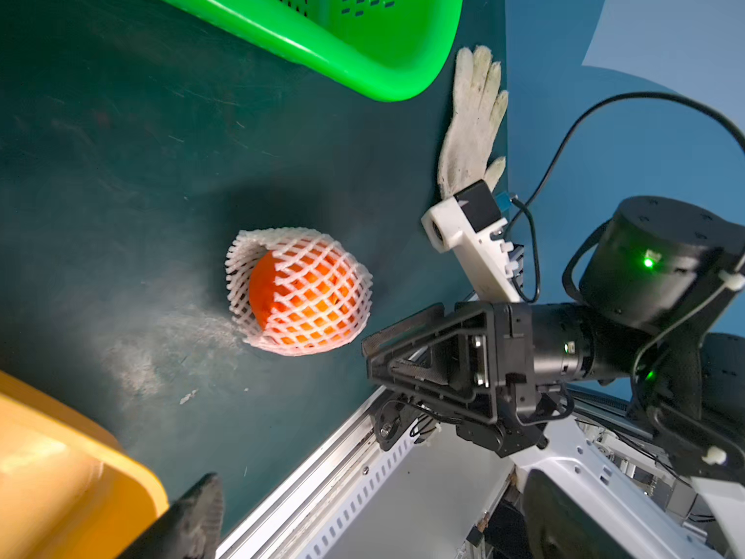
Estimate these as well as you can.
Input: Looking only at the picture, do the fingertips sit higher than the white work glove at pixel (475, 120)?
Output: No.
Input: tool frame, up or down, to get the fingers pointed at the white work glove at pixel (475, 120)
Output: It's up.
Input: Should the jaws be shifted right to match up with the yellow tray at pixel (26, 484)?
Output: No.
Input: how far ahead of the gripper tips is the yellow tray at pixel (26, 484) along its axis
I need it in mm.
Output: 50 millimetres in the pointing direction.
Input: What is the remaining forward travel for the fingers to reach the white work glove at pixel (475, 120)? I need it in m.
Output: 0.373 metres along the approach axis.
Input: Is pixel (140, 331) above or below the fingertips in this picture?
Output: Pixel (140, 331) appears above the fingertips in the picture.
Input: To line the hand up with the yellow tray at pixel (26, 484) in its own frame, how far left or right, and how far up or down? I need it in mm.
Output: Shift 188 millimetres to the left and 81 millimetres down.
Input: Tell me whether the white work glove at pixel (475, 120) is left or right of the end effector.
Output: Right, no doubt.
